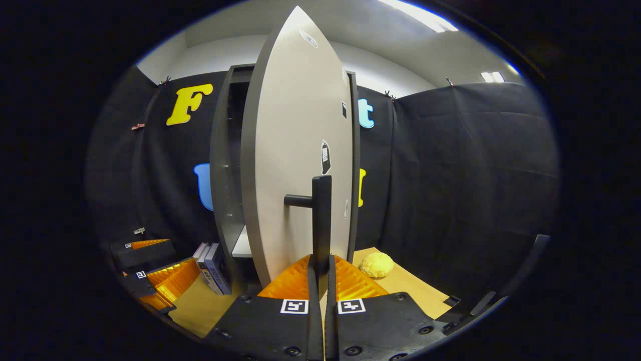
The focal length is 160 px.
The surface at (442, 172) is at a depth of 0.845 m.
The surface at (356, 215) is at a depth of 0.462 m.
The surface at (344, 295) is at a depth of 0.073 m.
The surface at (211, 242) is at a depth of 0.690 m.
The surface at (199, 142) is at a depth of 0.631 m.
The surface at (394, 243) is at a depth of 1.186 m.
